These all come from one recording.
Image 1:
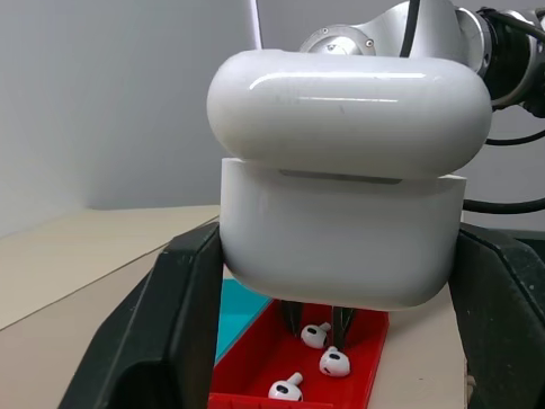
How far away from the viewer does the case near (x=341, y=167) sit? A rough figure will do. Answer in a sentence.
The distance between the lens and the case near (x=341, y=167) is 8 cm.
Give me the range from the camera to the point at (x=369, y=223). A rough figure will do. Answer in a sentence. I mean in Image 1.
From the lens, the point at (x=369, y=223) is about 9 cm away.
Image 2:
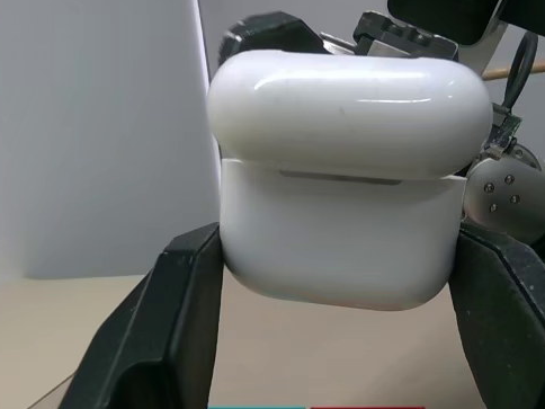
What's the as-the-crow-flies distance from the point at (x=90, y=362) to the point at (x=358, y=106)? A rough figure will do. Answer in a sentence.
From the point at (x=90, y=362) to the point at (x=358, y=106) it is 6 cm.
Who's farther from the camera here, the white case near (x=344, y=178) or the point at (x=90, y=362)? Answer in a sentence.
Between the white case near (x=344, y=178) and the point at (x=90, y=362), the more distant from the lens is the white case near (x=344, y=178).
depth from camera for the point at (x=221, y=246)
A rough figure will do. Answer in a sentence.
Looking through the camera, the point at (x=221, y=246) is about 10 cm away.
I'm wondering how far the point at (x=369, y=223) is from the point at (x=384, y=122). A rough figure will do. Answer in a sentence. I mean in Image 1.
A string stretched from the point at (x=384, y=122) to the point at (x=369, y=223) would measure 2 cm.
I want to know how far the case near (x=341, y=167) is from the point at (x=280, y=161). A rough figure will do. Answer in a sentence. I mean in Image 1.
The case near (x=341, y=167) and the point at (x=280, y=161) are 1 cm apart.
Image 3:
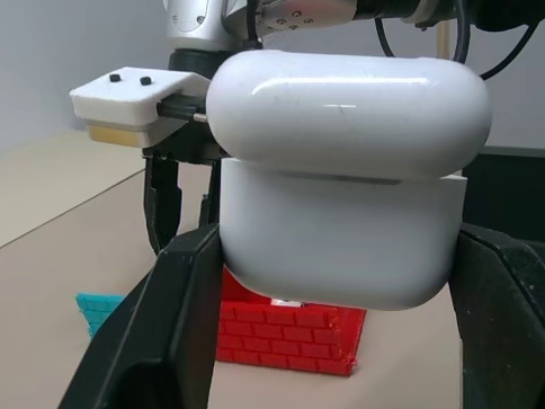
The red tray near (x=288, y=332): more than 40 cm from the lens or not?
no
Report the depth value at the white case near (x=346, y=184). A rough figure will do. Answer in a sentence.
The photo places the white case near (x=346, y=184) at a depth of 9 cm.
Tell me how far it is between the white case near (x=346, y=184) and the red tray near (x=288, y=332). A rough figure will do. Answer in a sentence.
The distance of the white case near (x=346, y=184) from the red tray near (x=288, y=332) is about 13 cm.
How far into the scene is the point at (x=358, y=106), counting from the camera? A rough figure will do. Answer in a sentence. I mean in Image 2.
Seen from the camera, the point at (x=358, y=106) lies at a depth of 7 cm.
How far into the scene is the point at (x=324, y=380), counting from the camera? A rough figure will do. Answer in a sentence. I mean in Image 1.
The point at (x=324, y=380) appears at a camera distance of 26 cm.
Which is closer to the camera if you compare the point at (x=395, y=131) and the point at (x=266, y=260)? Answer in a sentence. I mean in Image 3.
Of the point at (x=395, y=131) and the point at (x=266, y=260), nearest the camera position is the point at (x=395, y=131).
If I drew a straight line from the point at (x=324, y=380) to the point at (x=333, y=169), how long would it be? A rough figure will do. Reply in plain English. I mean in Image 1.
Straight-line distance, the point at (x=324, y=380) to the point at (x=333, y=169): 21 cm.
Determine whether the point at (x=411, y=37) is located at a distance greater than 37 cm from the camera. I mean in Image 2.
no
